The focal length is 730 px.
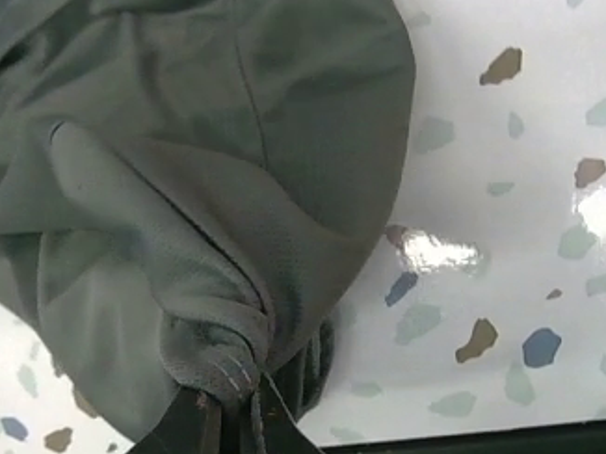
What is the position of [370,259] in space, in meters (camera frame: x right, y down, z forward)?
(0.025, 0.013, 0.278)

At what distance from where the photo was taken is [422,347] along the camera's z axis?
0.917 ft

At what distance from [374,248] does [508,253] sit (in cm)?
4.7

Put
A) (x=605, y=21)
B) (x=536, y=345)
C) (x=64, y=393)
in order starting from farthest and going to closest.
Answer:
(x=64, y=393) > (x=536, y=345) > (x=605, y=21)

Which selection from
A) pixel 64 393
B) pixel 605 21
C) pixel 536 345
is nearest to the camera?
pixel 605 21

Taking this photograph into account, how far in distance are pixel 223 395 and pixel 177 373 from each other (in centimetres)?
1.2

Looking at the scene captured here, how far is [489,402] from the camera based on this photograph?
27.7cm

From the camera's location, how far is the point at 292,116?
260mm

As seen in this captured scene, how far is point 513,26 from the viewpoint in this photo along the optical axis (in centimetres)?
24.8

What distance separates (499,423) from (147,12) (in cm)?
20.1

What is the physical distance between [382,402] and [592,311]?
8.4 cm

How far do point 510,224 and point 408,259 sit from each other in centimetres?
3.8

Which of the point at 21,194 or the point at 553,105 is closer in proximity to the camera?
the point at 553,105

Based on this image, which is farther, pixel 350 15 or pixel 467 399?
pixel 467 399

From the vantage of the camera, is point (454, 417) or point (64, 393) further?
point (64, 393)

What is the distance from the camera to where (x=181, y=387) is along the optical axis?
12.8cm

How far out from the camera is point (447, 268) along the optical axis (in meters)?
0.271

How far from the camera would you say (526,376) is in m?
0.271

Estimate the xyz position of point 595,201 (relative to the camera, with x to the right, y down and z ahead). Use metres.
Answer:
(0.096, -0.008, 0.253)

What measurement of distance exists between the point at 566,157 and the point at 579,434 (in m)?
0.100

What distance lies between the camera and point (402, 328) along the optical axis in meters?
0.280

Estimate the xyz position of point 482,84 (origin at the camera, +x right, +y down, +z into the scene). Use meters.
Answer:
(0.059, -0.047, 0.254)

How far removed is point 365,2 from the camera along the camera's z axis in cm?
24.9
